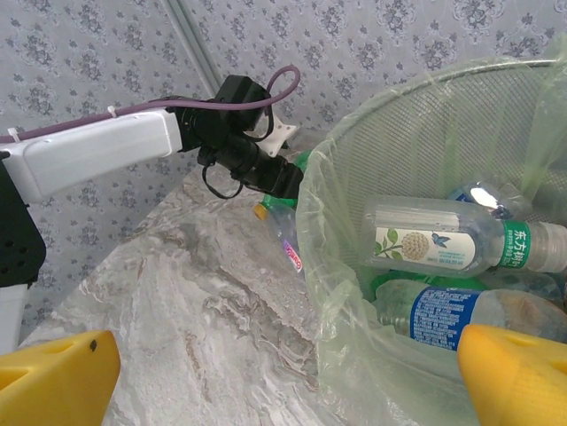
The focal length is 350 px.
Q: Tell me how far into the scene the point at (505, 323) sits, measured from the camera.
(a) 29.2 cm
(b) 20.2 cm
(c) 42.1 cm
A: (b) 20.2 cm
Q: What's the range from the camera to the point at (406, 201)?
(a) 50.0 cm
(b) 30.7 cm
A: (b) 30.7 cm
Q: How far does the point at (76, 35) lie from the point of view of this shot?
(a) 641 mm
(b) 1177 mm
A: (a) 641 mm
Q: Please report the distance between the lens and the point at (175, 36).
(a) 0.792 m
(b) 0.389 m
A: (a) 0.792 m
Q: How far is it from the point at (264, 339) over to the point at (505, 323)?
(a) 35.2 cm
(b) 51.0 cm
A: (a) 35.2 cm
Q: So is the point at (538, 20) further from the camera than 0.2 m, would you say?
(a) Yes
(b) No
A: (a) Yes
